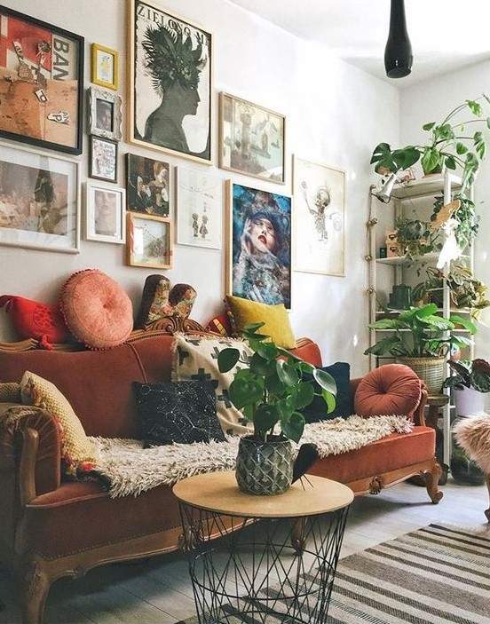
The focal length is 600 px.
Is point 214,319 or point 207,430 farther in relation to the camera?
point 214,319

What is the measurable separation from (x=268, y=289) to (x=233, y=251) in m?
0.35

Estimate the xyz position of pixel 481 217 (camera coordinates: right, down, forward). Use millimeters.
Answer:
(1704, -684, 4309)

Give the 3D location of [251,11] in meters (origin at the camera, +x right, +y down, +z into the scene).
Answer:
(0.04, -1.85, 3.67)

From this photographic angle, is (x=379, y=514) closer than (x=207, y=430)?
No

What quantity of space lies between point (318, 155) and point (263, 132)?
1.91ft

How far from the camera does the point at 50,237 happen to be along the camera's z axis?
2699mm

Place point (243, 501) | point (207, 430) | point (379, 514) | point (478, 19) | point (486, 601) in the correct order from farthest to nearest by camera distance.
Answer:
1. point (478, 19)
2. point (379, 514)
3. point (207, 430)
4. point (486, 601)
5. point (243, 501)

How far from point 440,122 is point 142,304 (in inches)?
114

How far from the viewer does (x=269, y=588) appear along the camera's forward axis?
213cm

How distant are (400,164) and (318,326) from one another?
126cm

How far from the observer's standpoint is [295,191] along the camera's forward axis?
3.92m

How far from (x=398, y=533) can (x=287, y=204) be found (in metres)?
2.06

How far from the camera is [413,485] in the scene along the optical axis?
3.70m

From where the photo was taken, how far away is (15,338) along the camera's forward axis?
260cm

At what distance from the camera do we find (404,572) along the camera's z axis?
2.31 m

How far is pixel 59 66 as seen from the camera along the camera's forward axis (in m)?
2.77

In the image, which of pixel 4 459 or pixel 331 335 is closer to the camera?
pixel 4 459

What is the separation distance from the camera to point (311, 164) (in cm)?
404

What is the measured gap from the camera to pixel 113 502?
1900mm

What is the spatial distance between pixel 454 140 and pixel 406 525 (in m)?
2.83

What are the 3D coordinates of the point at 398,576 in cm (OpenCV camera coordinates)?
(58, 100, 227)

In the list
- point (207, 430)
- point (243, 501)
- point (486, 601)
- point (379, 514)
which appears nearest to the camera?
point (243, 501)
